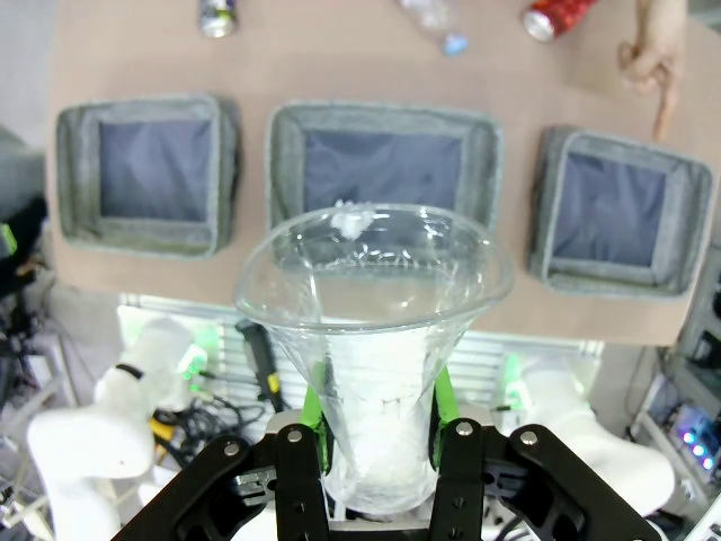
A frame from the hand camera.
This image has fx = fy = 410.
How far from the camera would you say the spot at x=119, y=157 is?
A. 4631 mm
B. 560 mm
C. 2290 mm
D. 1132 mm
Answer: B
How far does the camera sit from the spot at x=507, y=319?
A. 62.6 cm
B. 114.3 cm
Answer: A
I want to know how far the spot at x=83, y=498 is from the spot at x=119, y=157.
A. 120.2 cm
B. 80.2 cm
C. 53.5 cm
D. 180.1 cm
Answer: C
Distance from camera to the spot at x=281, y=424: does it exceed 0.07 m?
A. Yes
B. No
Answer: A
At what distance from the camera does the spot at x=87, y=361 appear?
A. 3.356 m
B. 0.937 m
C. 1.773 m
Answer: C
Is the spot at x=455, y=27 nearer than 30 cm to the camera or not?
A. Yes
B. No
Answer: B
